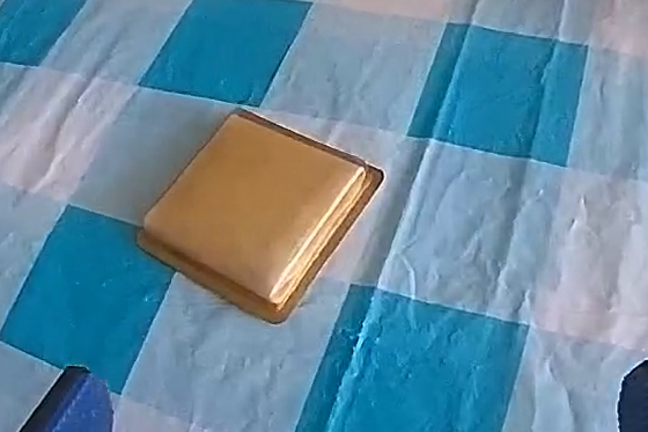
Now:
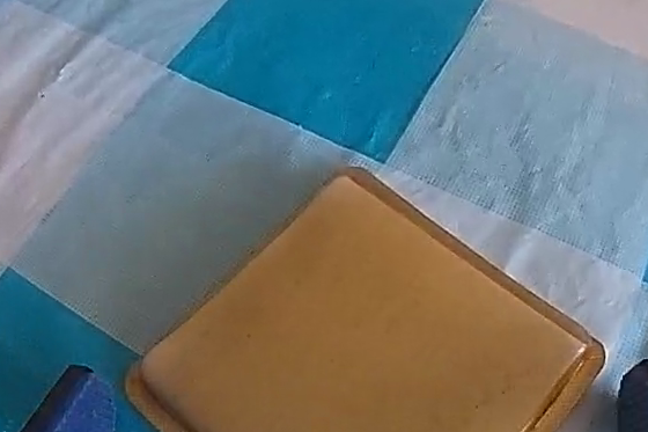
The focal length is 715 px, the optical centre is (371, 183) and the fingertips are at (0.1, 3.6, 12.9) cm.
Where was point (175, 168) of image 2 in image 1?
[148, 135]
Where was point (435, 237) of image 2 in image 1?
[286, 135]
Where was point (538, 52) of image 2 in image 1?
[342, 29]
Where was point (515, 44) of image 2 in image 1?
[329, 27]
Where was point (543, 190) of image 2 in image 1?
[345, 100]
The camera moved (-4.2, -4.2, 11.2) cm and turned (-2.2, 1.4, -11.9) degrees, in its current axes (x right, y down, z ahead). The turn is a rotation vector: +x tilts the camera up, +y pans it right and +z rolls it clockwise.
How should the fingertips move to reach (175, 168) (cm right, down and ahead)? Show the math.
Match in image 1: (148, 135)
Lens distortion: small
Corrected for the turn = (148, 135) rotated by (2.2, -1.4, 11.9) degrees = (146, 60)
Parallax in y = 60 - 168 = -108 px
Pixels from centre = 60 - 183 = -123 px
Depth = (focal length * move down - pixels from centre * move ahead) / parallax = (715 * (-4.2) - (-123) * 11.2) / (-108) = (-3003 - (-1377.6)) / (-108) = -1625.4 / (-108) = 15.1 cm
Right of the camera = (x - centre x) * depth / focal length = (175 - 371) * 15.1 / 715 = -4.1 cm
Down from the camera = (y - centre y) * depth / focal length = (168 - 183) * 15.1 / 715 = -0.3 cm
Offset = (right, down, depth) - fingertips = (-4.1, -0.3, 15.1) - (0.1, 3.6, 12.9) = (-4.2, -3.9, 2.2) cm
Would closing now pinch that exact spot? no
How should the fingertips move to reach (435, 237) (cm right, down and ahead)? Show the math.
Match in image 1: (286, 135)
Lens distortion: small
Corrected for the turn = (286, 135) rotated by (2.2, -1.4, 11.9) degrees = (283, 89)
Parallax in x = 283 - 435 = -152 px
Pixels from centre = 283 - 371 = -88 px
Depth = (focal length * move right - pixels from centre * move ahead) / parallax = (715 * (-4.2) - (-88) * 11.2) / (-152) = (-3003 - (-985.6)) / (-152) = -2017.4 / (-152) = 13.3 cm
Right of the camera = (x - centre x) * depth / focal length = (435 - 371) * 13.3 / 715 = 1.2 cm
Down from the camera = (y - centre y) * depth / focal length = (237 - 183) * 13.3 / 715 = 1.0 cm
Offset = (right, down, depth) - fingertips = (1.2, 1.0, 13.3) - (0.1, 3.6, 12.9) = (1.1, -2.6, 0.4) cm
Would closing now pinch that exact spot? no
